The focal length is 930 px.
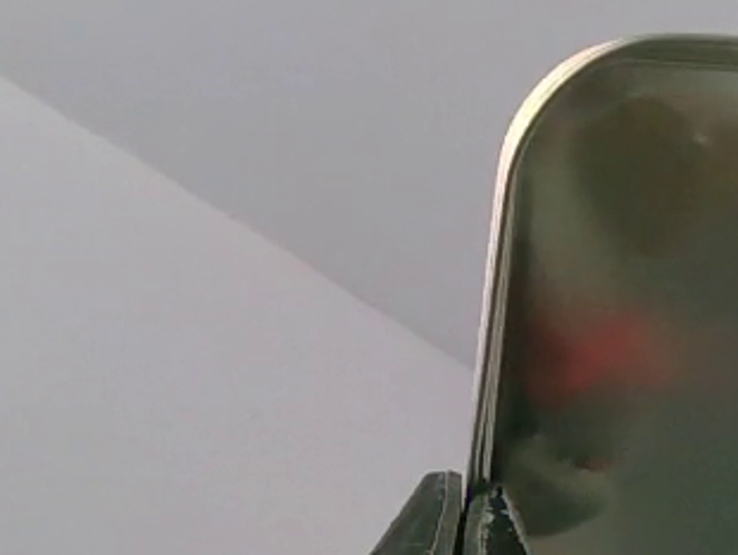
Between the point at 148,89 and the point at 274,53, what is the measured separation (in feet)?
0.392

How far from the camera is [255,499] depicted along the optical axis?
2.429 feet

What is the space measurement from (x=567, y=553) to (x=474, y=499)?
35mm

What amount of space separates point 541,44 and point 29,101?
0.435 meters

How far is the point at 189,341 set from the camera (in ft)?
2.599

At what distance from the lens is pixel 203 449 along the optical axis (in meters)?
0.739

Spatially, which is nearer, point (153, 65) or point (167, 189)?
point (153, 65)

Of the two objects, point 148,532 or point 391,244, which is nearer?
point 148,532

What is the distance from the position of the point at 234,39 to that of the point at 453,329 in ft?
1.151

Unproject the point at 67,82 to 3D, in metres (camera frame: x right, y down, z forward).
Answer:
(-0.246, -0.161, 0.828)

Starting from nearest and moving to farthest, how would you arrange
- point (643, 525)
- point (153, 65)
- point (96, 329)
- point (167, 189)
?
point (643, 525) < point (96, 329) < point (153, 65) < point (167, 189)

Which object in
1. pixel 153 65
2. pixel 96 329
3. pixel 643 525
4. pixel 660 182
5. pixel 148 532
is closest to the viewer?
pixel 660 182

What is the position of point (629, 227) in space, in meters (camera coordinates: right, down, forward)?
(0.037, -0.007, 0.128)

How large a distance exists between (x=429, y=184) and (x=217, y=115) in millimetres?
186

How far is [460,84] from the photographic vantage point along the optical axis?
752 millimetres

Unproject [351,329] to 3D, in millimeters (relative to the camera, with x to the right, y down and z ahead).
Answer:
(-15, 51, 908)

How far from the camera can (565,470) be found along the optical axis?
0.471 ft

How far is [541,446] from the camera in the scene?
0.141 metres

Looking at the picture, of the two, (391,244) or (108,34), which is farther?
(391,244)

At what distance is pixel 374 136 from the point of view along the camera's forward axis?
0.801 meters

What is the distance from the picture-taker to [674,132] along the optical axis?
0.402 ft

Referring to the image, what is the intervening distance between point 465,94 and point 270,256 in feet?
0.846

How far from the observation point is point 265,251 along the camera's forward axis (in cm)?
90.5
